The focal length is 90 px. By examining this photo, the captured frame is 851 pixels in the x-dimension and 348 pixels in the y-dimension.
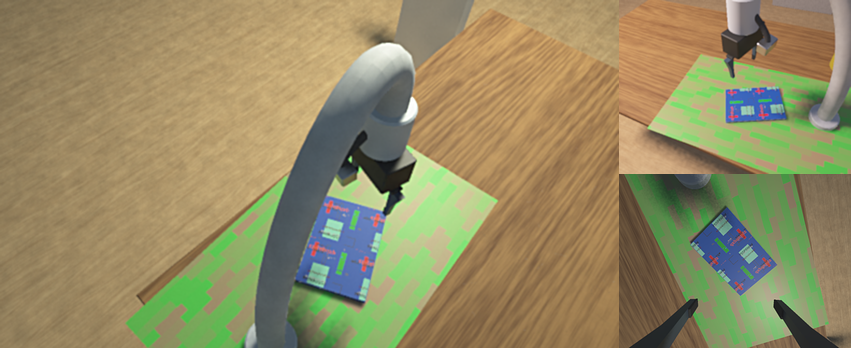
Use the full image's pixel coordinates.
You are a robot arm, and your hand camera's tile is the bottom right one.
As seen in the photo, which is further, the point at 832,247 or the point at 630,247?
the point at 832,247

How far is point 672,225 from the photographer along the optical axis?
25.2 centimetres

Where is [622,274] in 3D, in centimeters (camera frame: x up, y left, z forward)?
(-3.9, 32.9, 27.6)

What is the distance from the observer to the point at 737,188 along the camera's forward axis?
0.236 meters

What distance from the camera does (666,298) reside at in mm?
288

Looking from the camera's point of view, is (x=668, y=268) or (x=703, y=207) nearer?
(x=703, y=207)

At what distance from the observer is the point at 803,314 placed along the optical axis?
0.955 ft

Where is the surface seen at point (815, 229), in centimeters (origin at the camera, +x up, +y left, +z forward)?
(30.7, -76.7, 90.2)

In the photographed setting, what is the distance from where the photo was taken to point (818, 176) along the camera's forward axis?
830mm

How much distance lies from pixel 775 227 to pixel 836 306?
1396 millimetres

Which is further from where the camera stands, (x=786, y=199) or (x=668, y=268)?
(x=668, y=268)

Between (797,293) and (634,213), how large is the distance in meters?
0.504

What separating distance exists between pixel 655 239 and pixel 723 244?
7.46 inches

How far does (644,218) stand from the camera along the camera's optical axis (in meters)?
0.250

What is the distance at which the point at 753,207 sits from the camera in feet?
0.796

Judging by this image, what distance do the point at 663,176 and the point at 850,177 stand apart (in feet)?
4.693

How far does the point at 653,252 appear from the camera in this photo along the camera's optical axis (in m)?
0.265
